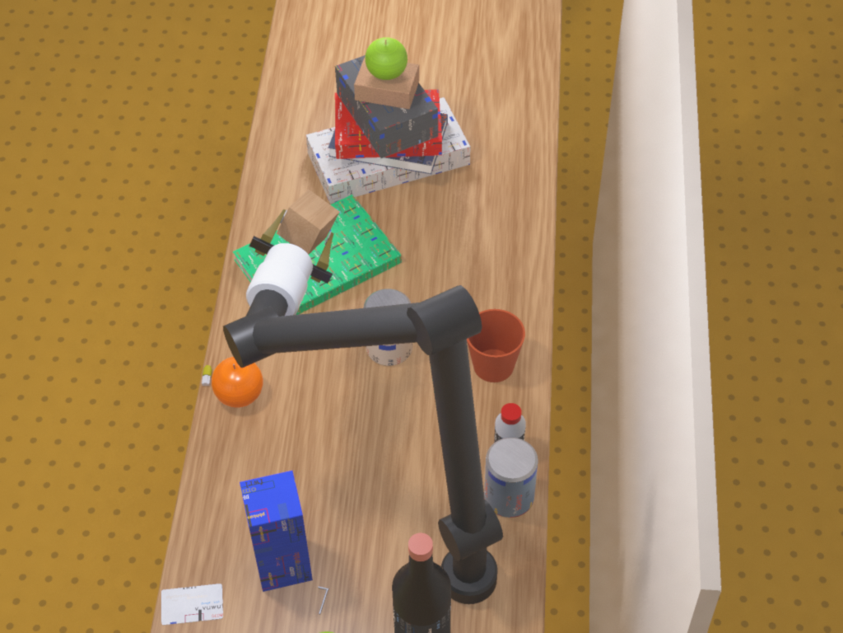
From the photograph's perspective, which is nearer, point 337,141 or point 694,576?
point 694,576

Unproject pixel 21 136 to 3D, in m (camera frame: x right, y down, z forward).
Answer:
(-1.028, -0.463, 3.806)

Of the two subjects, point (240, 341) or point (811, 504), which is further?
point (811, 504)

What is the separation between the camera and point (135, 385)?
10.958 ft

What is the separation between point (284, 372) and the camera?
2326mm

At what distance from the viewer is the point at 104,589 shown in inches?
119.59

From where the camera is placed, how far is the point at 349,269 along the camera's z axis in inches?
95.29

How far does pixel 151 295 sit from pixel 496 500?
1.580m

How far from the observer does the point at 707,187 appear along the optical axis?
12.064 ft

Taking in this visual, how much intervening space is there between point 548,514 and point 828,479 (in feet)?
2.001

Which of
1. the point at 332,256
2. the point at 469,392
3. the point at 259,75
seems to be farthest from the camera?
the point at 259,75

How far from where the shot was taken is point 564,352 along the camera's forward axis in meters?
3.382

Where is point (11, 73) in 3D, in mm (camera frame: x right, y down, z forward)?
(-1094, -646, 3944)

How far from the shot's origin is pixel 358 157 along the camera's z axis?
8.206 feet

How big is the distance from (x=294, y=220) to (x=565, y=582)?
1.255 metres

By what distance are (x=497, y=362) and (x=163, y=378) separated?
1308mm

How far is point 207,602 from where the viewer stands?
82.30 inches

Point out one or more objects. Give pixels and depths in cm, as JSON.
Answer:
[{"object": "can", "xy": [510, 476], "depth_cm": 208.1}, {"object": "cup", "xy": [496, 344], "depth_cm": 233.6}]
